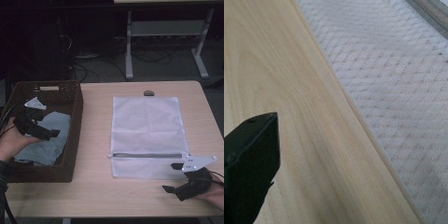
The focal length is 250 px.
**Question:** Compare the depth of pixel 439,67 and pixel 444,214; which is closer to the camera? Answer in JSON.
**Answer:** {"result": "pixel 444,214"}

**Question:** I'm trying to tell which is farther from the camera, pixel 305,220 or pixel 359,56. Answer in JSON.
**Answer:** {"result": "pixel 359,56"}

**Question:** Camera distance of pixel 322,45? (Unit: cm) Round it. Answer in JSON.
**Answer:** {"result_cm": 17}

**Question:** Estimate how far from the lens pixel 252,194 is. (Unit: cm) Round it. Answer in JSON.
**Answer:** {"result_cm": 7}

**Question:** Depth reading at pixel 320,13? (Unit: cm) Round it. Answer in JSON.
**Answer:** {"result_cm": 19}

